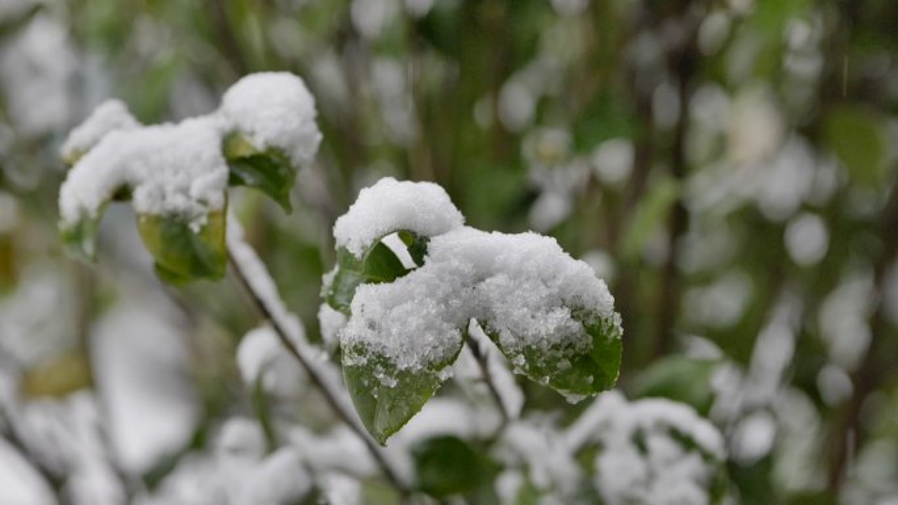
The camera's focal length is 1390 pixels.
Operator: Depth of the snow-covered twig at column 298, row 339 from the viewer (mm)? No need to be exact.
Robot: 467
